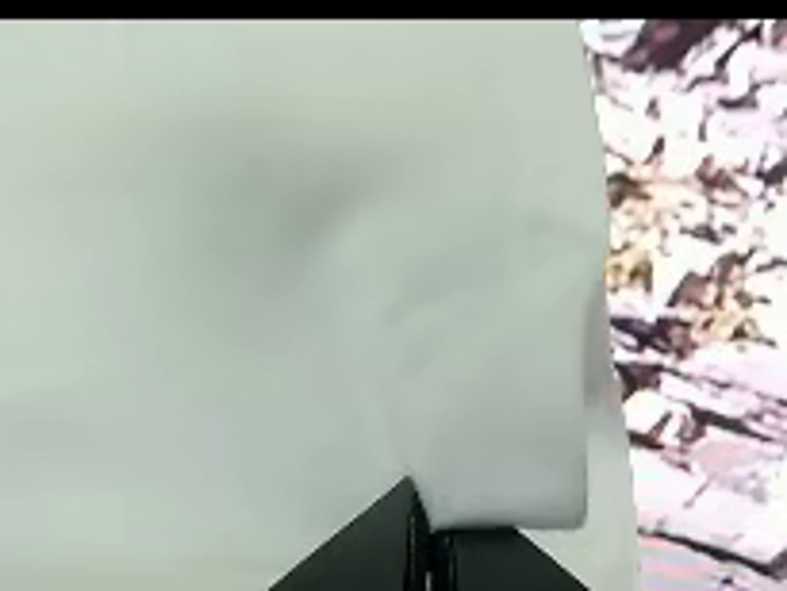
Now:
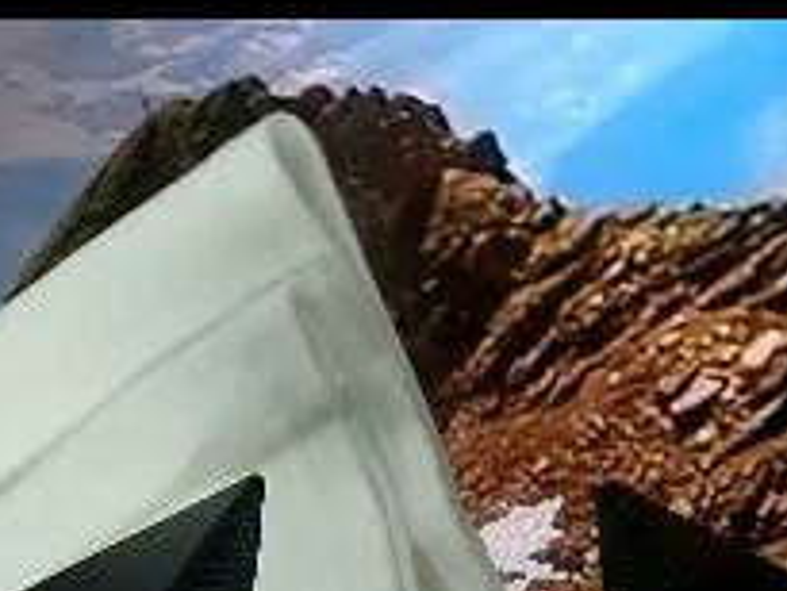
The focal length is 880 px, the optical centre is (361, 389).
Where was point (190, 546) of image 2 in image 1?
on the gripper
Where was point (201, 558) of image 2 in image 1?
on the gripper
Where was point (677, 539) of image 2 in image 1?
on the gripper
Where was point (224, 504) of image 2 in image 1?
on the gripper
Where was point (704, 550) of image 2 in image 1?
on the gripper
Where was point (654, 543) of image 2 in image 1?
on the gripper
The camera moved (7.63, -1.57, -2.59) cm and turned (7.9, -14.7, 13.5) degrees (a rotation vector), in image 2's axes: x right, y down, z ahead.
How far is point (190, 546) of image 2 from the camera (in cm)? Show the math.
Same point in image 1: it moves with the camera, so can't triangulate
Depth by eye ≈ 14.4 cm
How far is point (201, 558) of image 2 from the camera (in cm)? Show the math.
Same point in image 1: it moves with the camera, so can't triangulate
Depth by eye ≈ 14.9 cm
